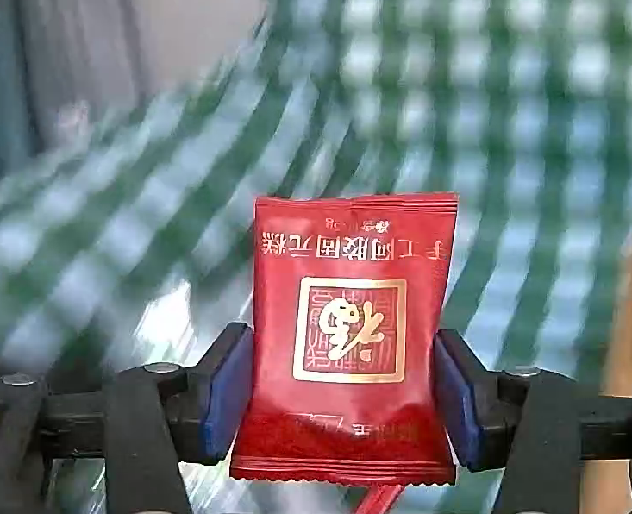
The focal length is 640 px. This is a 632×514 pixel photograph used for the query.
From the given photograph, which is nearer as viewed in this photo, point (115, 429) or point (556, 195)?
point (115, 429)

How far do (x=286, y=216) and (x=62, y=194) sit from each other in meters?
0.357

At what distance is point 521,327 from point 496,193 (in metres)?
0.164

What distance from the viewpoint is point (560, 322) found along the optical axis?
19.68 inches

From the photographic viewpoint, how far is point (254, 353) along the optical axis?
0.461 ft

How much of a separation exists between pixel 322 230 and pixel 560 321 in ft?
1.328

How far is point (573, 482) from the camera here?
66 millimetres

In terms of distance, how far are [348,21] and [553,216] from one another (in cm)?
29.1

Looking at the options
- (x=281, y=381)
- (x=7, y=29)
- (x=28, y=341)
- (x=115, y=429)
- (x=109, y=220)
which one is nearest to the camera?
(x=115, y=429)

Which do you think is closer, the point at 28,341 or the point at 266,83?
the point at 28,341

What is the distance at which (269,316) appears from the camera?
145 millimetres

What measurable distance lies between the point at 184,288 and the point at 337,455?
0.377 metres

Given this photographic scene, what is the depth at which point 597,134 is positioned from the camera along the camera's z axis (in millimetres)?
554

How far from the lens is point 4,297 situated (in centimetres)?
37.8

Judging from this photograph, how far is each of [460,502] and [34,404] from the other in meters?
0.338

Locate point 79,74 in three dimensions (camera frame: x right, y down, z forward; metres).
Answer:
(-0.381, -0.284, 0.954)

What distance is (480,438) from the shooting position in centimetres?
9.4

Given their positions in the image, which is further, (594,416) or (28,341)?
(28,341)

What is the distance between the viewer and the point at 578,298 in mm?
521

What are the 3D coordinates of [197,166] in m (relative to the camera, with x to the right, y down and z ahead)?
(-0.100, -0.075, 0.537)

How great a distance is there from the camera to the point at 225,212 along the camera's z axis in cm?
53.3

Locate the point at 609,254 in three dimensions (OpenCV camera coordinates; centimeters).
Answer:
(26.8, 0.2, 54.9)

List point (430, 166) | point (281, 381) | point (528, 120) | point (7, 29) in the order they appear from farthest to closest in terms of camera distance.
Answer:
1. point (7, 29)
2. point (430, 166)
3. point (528, 120)
4. point (281, 381)
